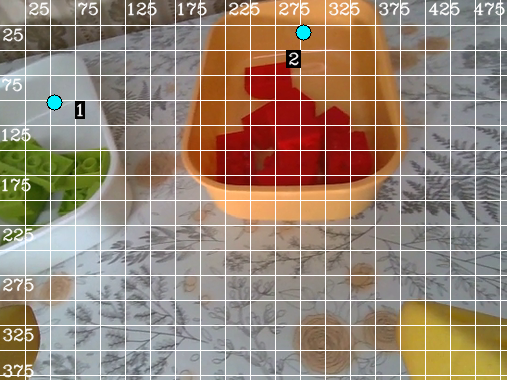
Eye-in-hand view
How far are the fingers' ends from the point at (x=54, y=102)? 0.428 m
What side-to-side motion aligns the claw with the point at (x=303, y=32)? right by 0.101 m
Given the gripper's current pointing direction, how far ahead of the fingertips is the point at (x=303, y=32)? 0.360 m
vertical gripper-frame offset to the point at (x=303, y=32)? up by 0.056 m
